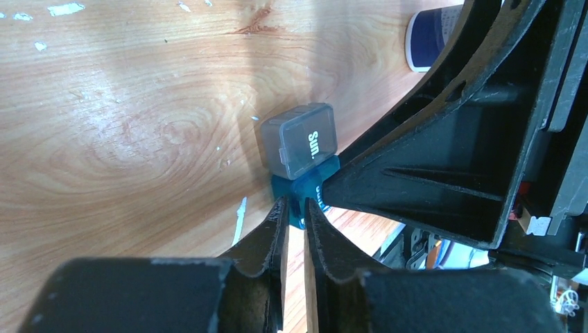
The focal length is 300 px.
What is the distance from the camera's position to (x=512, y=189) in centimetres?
11.0

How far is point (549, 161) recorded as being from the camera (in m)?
0.11

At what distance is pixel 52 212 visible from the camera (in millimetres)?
93

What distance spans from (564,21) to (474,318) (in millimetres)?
98

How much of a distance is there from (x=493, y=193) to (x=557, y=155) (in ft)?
0.08

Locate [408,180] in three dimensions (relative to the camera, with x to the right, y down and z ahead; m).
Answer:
(0.049, 0.005, 0.135)

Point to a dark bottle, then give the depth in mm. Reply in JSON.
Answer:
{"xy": [428, 36], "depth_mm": 234}

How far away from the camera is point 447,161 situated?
4.99 inches

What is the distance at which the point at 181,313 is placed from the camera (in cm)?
3.1

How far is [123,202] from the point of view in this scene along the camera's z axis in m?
0.11

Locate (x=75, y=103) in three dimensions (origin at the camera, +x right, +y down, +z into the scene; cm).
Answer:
(-7.0, -2.0, 9.2)

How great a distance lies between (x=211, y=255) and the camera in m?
0.14

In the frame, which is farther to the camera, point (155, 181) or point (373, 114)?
point (373, 114)

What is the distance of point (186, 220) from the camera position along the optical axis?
0.13 meters

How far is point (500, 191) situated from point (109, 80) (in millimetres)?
146

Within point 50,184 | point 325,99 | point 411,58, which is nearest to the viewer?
point 50,184

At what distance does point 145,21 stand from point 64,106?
0.04m

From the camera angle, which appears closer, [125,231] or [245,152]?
[125,231]
